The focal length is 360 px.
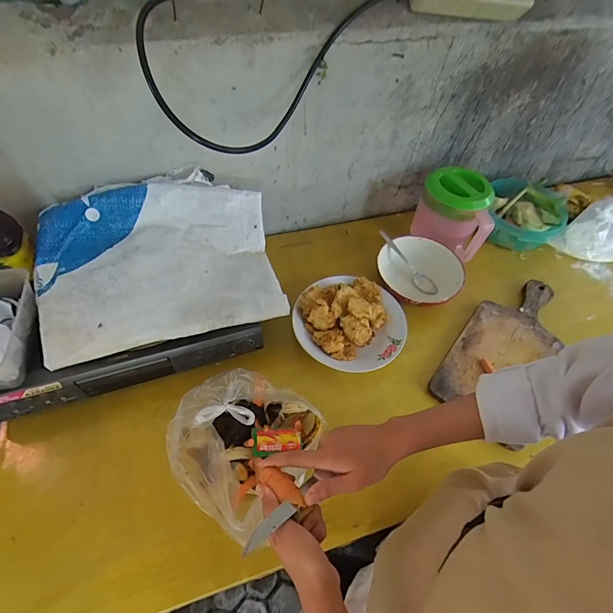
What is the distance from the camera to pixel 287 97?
584mm

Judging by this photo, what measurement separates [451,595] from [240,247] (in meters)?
0.538

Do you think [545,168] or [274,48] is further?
[545,168]

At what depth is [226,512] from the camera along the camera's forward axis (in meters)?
0.455

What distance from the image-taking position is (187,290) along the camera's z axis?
0.554 m

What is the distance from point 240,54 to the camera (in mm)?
519

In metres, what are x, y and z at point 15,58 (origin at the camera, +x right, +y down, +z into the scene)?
(-0.361, -0.308, 0.449)

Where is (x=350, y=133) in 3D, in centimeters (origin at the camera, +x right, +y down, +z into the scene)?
(8.3, -32.5, 68.1)

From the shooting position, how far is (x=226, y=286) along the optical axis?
1.916 feet

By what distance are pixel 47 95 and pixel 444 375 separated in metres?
0.730

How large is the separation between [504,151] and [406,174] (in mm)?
252

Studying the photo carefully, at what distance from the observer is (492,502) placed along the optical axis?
0.370 metres

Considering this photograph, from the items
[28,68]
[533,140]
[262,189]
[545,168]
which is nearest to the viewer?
[28,68]

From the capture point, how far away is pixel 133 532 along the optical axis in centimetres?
49.2

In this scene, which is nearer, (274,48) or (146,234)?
(274,48)

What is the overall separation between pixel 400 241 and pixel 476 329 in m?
0.230

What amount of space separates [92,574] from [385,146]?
841mm

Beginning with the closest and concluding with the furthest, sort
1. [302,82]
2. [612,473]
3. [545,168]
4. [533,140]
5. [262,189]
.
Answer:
[612,473]
[302,82]
[262,189]
[533,140]
[545,168]

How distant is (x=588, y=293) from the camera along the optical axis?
77.3 centimetres

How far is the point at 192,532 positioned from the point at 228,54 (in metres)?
0.666

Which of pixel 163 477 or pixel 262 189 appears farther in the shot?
pixel 262 189

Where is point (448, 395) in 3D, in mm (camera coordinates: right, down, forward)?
(237, 150, 607)

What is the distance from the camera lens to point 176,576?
46.3 centimetres
